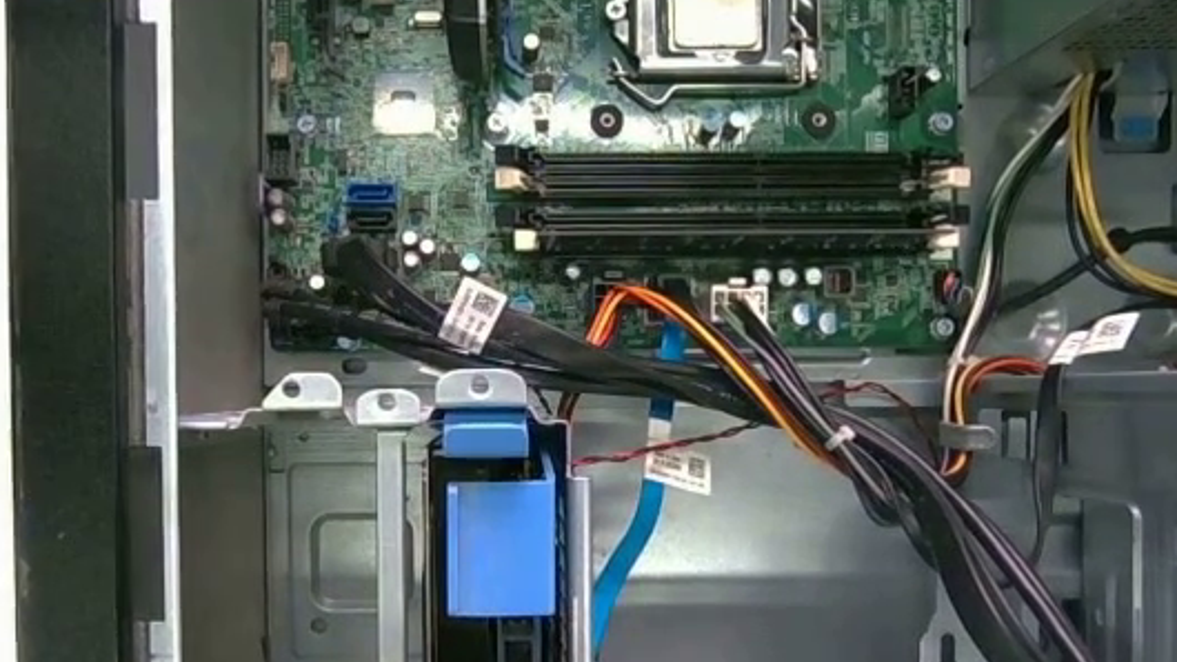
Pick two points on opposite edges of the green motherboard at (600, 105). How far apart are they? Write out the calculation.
Real size ≈ 24.5 cm
Edges: (267, 105), (956, 105)
Size in pixels = 956 - 267 = 689 px
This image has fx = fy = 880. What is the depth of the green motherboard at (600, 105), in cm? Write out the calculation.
Distance from the camera = focal length · real size / size in pixels = 880 · 24.5 / 689 = 31.3 cm
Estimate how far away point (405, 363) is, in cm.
32.2
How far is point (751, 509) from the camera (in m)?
0.331
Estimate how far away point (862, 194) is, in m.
0.304
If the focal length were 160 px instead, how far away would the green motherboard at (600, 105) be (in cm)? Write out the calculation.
Distance from the camera = focal length · real size / size in pixels = 160 · 24.5 / 689 = 5.7 cm
